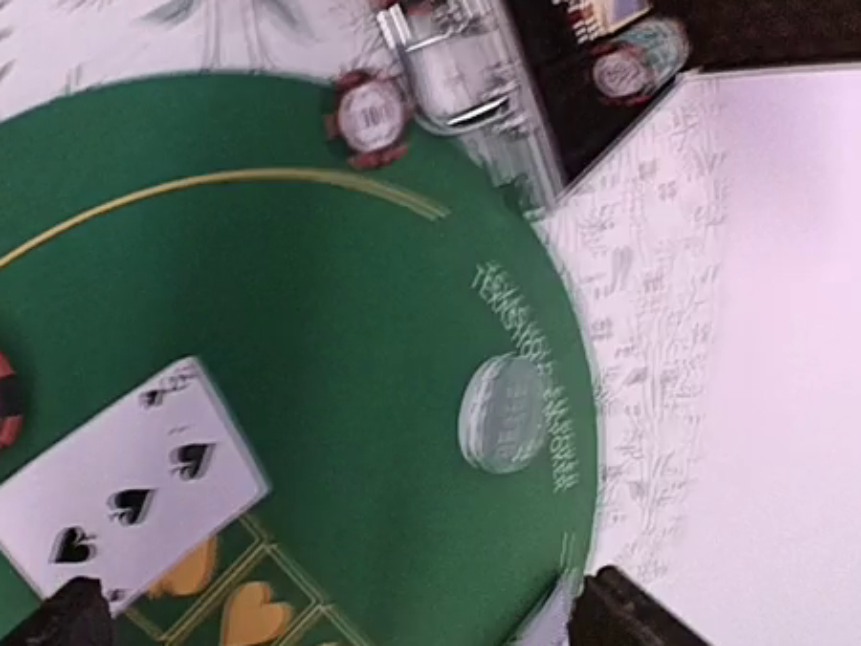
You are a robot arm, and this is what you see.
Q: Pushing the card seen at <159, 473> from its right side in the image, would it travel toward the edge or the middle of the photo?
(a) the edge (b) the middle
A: a
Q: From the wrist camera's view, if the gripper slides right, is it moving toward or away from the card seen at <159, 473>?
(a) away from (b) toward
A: a
